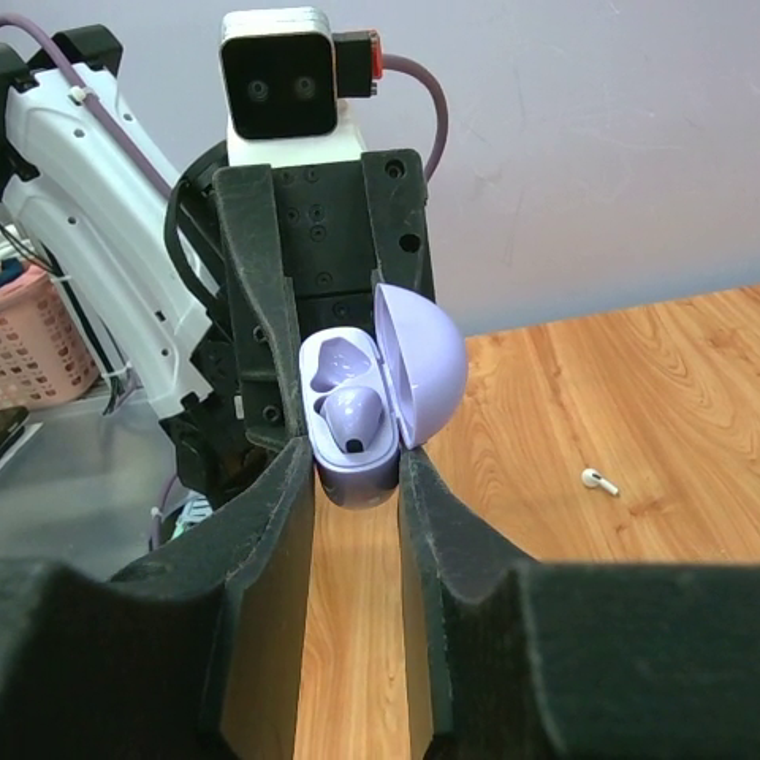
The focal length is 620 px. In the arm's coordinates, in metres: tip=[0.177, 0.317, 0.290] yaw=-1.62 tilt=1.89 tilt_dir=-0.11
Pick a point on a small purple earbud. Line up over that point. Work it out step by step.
Small purple earbud: pixel (352, 410)
Where the gripper would land: (358, 456)
Offset right in the picture ≈ 0.002 m
Offset up in the picture ≈ -0.003 m
Picture right, in the arm's axes = (cos(yaw), sin(yaw)) = (cos(-1.62), sin(-1.62)) = (-0.049, -0.999)
Picture up, in the arm's axes = (-sin(yaw), cos(yaw)) = (0.999, -0.049)
Move = offset right × picture right + offset up × picture up = 0.002 × (-0.049, -0.999) + (-0.003) × (0.999, -0.049) = (-0.003, -0.002) m
New position = tip + move = (0.177, 0.317) + (-0.003, -0.002) = (0.174, 0.315) m
Length of the move = √((-0.003)² + (-0.002)²) = 0.004 m
Lined up to begin with (within 0.02 m)? 0.004 < 0.02, so yes
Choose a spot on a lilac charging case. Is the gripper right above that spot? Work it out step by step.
Lilac charging case: pixel (412, 364)
Where the gripper would land: (358, 456)
Offset right in the picture ≈ 0.017 m
Offset up in the picture ≈ 0.001 m
Picture right, in the arm's axes = (cos(yaw), sin(yaw)) = (cos(-1.62), sin(-1.62)) = (-0.049, -0.999)
Picture up, in the arm's axes = (-sin(yaw), cos(yaw)) = (0.999, -0.049)
Move = offset right × picture right + offset up × picture up = 0.017 × (-0.049, -0.999) + 0.001 × (0.999, -0.049) = (0.000, -0.017) m
New position = tip + move = (0.177, 0.317) + (0.000, -0.017) = (0.177, 0.300) m
Length of the move = √(0.000² + (-0.017)²) = 0.017 m
Lined up (within 0.02 m)? 0.017 < 0.02, so yes
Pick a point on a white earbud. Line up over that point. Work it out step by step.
White earbud: pixel (591, 478)
Where the gripper would land: (358, 456)
Offset right in the picture ≈ 0.129 m
Offset up in the picture ≈ 0.272 m, ignoring height (the point only appears below the landing spot because of the viewpoint)
Picture right, in the arm's axes = (cos(yaw), sin(yaw)) = (cos(-1.62), sin(-1.62)) = (-0.049, -0.999)
Picture up, in the arm's axes = (-sin(yaw), cos(yaw)) = (0.999, -0.049)
Move = offset right × picture right + offset up × picture up = 0.129 × (-0.049, -0.999) + 0.272 × (0.999, -0.049) = (0.265, -0.142) m
New position = tip + move = (0.177, 0.317) + (0.265, -0.142) = (0.442, 0.175) m
Length of the move = √(0.265² + (-0.142)²) = 0.301 m
Lined up to begin with (within 0.02 m)? 0.301 ≥ 0.02, so no
